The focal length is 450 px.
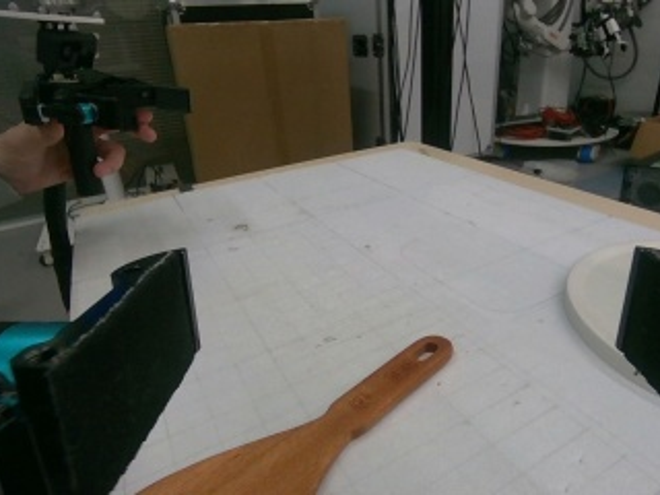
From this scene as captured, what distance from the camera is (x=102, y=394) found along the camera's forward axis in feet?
0.211

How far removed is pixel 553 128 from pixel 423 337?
2.887 meters

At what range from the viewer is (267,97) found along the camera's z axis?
6.407ft

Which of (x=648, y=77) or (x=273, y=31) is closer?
(x=273, y=31)

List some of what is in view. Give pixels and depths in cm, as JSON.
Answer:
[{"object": "spatula", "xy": [335, 417], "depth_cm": 23.8}]

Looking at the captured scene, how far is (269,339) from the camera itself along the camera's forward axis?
322mm

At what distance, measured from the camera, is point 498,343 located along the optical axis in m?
0.290

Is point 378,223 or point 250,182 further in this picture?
point 250,182

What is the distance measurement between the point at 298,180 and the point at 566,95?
2920mm

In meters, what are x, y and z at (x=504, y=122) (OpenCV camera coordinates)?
(1.151, -0.823, 2.880)

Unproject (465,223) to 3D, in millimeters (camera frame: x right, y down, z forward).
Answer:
(144, -25, 467)

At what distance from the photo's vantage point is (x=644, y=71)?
9.408 ft

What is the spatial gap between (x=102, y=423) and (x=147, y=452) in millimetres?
208

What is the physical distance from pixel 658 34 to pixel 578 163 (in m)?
1.024

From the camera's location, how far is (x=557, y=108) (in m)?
2.802

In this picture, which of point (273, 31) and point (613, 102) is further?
point (613, 102)

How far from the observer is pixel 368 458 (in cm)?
22.3

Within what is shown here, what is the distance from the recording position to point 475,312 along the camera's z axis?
32.4 cm
